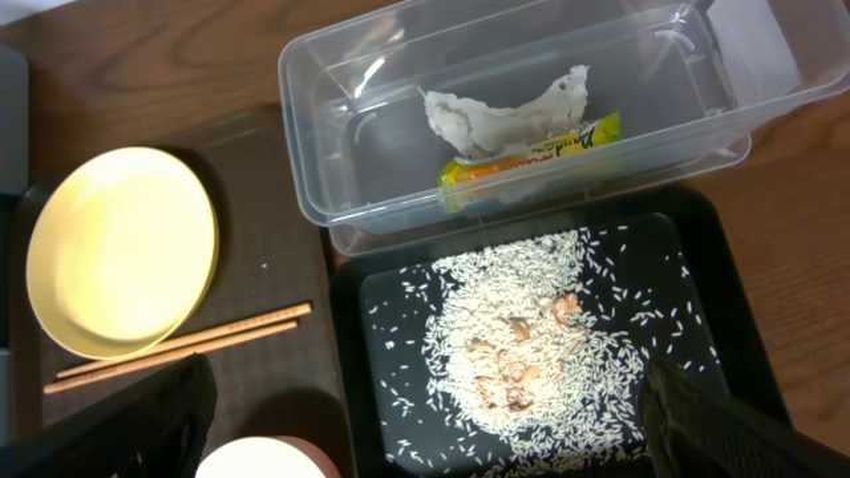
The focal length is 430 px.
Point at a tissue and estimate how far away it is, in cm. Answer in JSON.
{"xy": [505, 112], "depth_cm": 33.5}
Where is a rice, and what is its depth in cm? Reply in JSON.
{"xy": [531, 333], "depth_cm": 32.0}
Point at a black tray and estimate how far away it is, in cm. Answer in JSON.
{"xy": [704, 280], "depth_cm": 29.9}
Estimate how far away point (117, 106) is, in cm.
42.7
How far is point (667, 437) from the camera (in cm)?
8.4
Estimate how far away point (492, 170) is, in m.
0.305
